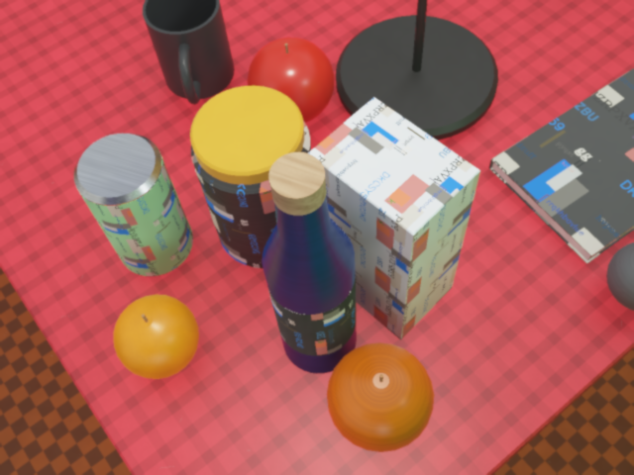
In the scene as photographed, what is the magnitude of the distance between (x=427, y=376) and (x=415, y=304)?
0.191ft

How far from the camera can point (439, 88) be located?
0.684 metres

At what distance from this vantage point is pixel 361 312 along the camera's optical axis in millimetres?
592

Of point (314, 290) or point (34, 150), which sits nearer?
point (314, 290)

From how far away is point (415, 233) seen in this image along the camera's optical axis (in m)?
0.433

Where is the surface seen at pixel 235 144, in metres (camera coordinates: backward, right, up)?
(-0.510, -0.058, 0.066)

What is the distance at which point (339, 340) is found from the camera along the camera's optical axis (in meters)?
0.522

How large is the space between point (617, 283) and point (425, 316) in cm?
15.0

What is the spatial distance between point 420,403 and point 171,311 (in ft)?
0.642

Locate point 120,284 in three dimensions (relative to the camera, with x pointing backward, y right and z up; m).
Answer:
(-0.618, -0.169, -0.040)

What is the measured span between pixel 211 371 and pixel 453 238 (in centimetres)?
22.0

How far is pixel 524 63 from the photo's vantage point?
28.24 inches

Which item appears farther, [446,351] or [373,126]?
[446,351]

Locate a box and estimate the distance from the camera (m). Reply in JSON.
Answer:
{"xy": [397, 211], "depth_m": 0.440}

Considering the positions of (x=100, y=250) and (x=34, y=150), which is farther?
(x=34, y=150)

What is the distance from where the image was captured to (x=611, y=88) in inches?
26.67

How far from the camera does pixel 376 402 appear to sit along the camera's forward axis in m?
0.484

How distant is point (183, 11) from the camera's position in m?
0.706

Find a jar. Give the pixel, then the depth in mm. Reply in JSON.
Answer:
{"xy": [244, 162], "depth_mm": 501}
